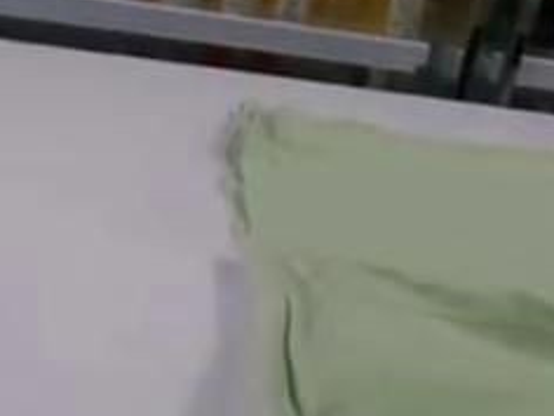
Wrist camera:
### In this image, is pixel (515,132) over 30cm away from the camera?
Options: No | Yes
Yes

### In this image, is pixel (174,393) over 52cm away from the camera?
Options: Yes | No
No

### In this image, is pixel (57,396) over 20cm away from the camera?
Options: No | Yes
Yes

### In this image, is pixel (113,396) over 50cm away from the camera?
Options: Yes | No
No

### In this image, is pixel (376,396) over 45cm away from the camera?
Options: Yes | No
No

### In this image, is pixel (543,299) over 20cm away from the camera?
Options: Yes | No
Yes

